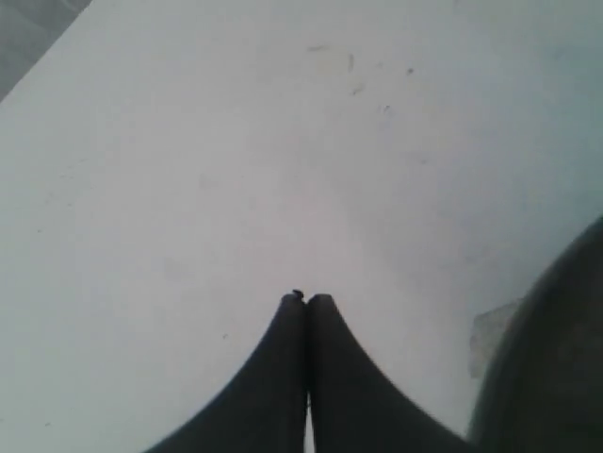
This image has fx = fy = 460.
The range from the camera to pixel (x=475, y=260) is 7.9 inches.
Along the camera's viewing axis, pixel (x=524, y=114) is 8.1 inches out.
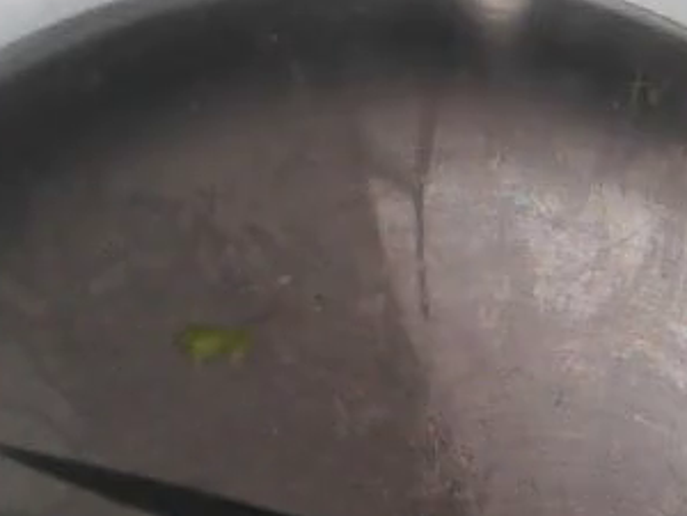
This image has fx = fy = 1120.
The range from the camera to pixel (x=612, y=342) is 7.0 inches.
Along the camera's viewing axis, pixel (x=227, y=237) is 6.2 inches out.
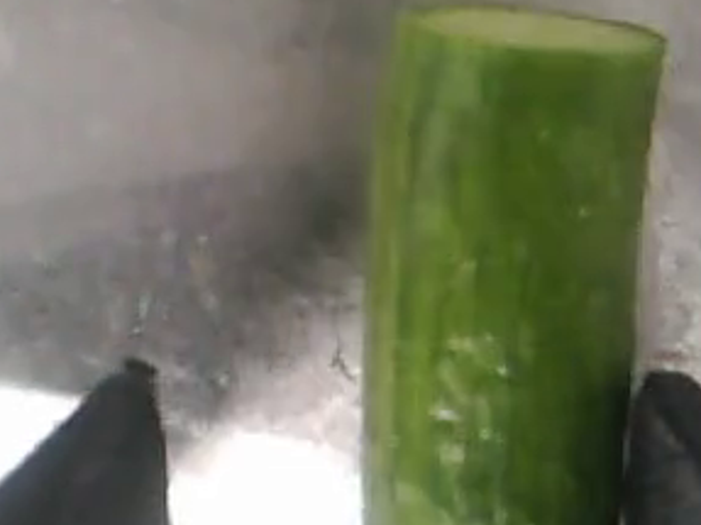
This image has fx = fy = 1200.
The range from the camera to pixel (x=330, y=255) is 5.5 inches.
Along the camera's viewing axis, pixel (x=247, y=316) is 5.6 inches out.
